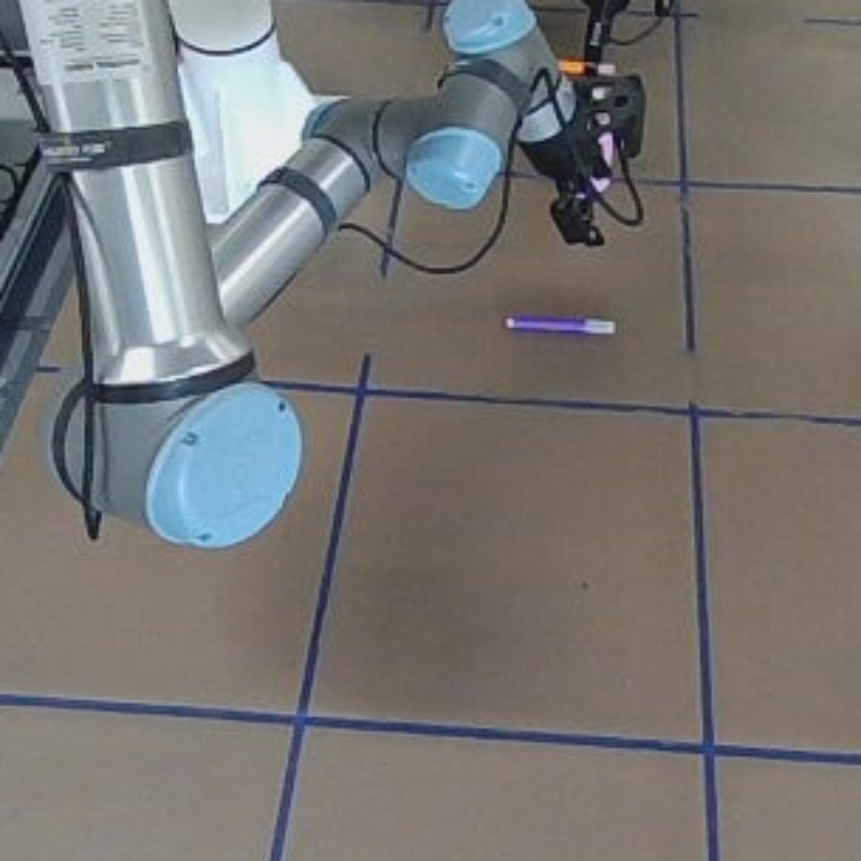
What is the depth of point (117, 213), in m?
0.653
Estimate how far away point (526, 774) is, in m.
0.995
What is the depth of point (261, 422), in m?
0.712
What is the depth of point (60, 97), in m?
0.637
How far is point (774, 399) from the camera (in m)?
1.251
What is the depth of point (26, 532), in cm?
114.3
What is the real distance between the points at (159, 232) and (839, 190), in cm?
107.3
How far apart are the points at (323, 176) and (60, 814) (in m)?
0.645
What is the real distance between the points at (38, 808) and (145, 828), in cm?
10.7
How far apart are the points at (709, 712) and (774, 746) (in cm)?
6.8
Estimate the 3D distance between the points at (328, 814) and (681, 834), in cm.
33.0
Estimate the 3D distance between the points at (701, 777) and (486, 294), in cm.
65.1
